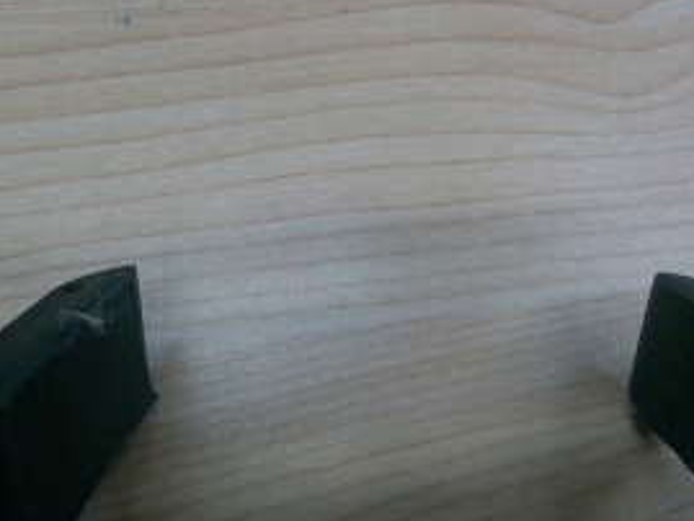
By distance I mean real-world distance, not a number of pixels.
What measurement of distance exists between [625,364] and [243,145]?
0.291 feet

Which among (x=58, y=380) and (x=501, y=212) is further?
(x=501, y=212)

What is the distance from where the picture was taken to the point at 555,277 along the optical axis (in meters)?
0.110

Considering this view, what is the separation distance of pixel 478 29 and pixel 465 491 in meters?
0.109

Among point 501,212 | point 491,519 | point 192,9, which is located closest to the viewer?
point 491,519

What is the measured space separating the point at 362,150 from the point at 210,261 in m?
0.041

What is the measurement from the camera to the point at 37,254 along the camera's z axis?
0.361ft

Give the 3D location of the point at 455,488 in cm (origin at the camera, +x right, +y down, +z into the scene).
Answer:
(1.8, 3.8, 9.1)

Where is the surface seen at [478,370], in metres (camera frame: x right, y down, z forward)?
(0.024, 0.020, 0.101)

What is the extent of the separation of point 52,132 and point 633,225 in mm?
127

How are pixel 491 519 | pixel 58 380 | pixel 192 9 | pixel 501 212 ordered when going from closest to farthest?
pixel 58 380
pixel 491 519
pixel 501 212
pixel 192 9

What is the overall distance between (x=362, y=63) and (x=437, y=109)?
22 mm

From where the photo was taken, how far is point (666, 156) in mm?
125

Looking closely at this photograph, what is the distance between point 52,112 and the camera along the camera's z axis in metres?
0.127

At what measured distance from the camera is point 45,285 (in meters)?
0.107

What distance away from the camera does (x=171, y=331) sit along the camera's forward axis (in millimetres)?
103

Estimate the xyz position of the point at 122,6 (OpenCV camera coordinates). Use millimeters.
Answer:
(-58, -65, 144)

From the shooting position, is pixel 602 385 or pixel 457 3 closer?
pixel 602 385

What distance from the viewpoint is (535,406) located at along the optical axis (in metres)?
0.098

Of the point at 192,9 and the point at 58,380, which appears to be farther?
the point at 192,9

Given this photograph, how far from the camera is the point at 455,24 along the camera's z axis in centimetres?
14.3

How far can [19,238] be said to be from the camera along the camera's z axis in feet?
0.366

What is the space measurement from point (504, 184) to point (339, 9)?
65 millimetres
